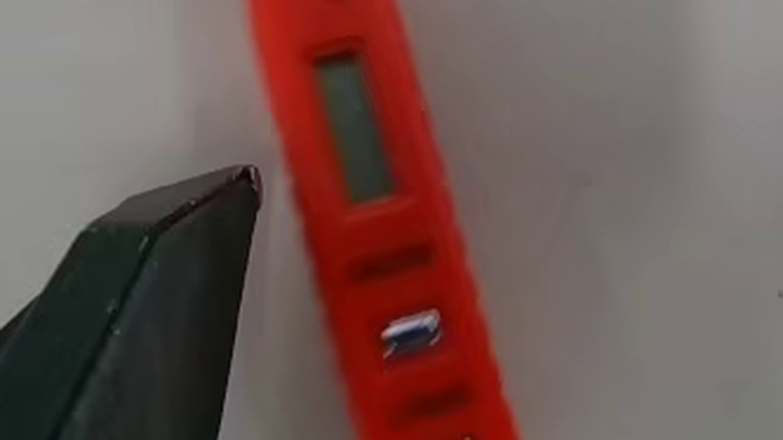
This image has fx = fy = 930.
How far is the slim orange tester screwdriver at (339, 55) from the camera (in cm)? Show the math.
Real span ~ 1.7 cm
Edges: (263, 77), (403, 38)
Apparent span = sqrt((403 - 263)**2 + (77 - 38)**2) = 145 px
Distance = focal length * real span / apparent span = 930 * 1.7 / 145 = 10.9 cm
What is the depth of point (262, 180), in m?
0.115
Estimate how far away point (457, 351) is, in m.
0.106
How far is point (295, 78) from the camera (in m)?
0.106
